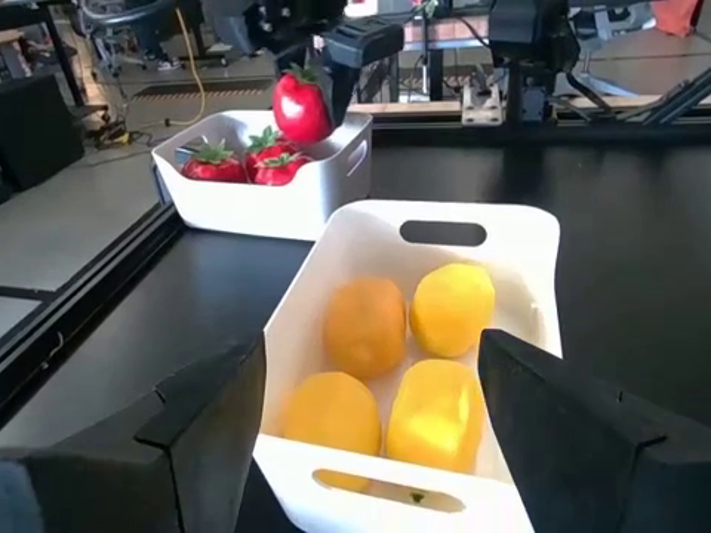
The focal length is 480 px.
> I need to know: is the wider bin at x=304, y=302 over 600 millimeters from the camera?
no
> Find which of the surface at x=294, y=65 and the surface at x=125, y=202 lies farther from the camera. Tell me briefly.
The surface at x=125, y=202 lies farther out.
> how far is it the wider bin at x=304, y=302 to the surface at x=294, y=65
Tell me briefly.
About 253 millimeters apart.
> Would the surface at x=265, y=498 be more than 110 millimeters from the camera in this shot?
yes
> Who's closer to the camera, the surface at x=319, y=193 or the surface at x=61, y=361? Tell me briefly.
It looks like the surface at x=61, y=361 is nearer.
